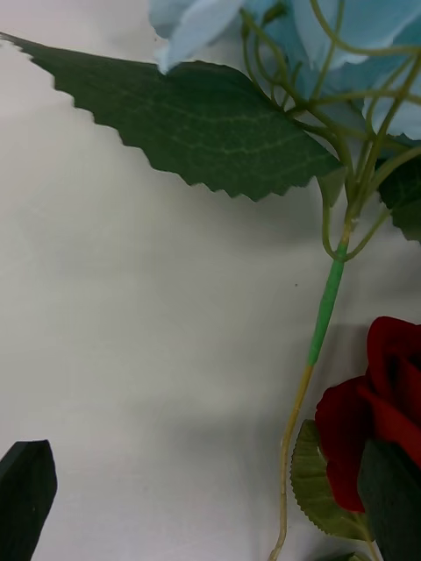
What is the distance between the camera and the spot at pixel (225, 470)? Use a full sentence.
The image puts the spot at pixel (225, 470) at a depth of 17.9 centimeters.
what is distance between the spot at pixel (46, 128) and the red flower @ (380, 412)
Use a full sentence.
As the crow flies, the spot at pixel (46, 128) to the red flower @ (380, 412) is 17.2 centimeters.
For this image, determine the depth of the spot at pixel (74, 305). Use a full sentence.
The spot at pixel (74, 305) appears at a camera distance of 15.9 centimeters.
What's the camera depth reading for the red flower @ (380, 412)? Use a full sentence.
From the viewpoint of this photo, the red flower @ (380, 412) is 12.5 centimeters away.
